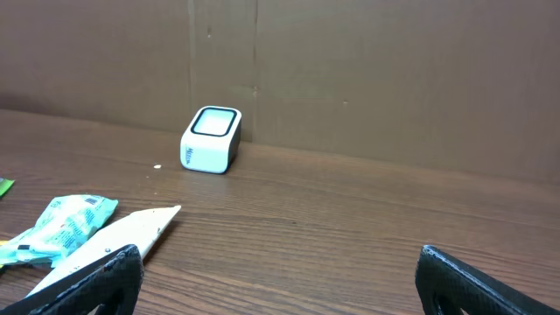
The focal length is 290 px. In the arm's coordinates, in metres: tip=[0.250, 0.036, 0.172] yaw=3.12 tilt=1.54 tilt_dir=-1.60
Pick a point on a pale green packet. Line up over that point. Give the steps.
Pale green packet: pixel (76, 213)
Spot straight below the gripper: below the picture
Gap right in the picture ≈ -0.230 m
Gap up in the picture ≈ 0.200 m
Picture right, in the arm's axes = (cos(yaw), sin(yaw)) = (cos(3.12), sin(3.12)) = (-1.000, 0.022)
Picture up, in the arm's axes = (-sin(yaw), cos(yaw)) = (-0.022, -1.000)
Move = gap right × picture right + gap up × picture up = -0.230 × (-1.000, 0.022) + 0.200 × (-0.022, -1.000) = (0.226, -0.205) m
Goal = tip + move = (0.250, 0.036) + (0.226, -0.205) = (0.476, -0.169) m
Distance to move = √(0.226² + (-0.205)²) = 0.305 m
Lined up to begin with (within 0.02 m)? 0.305 ≥ 0.02, so no
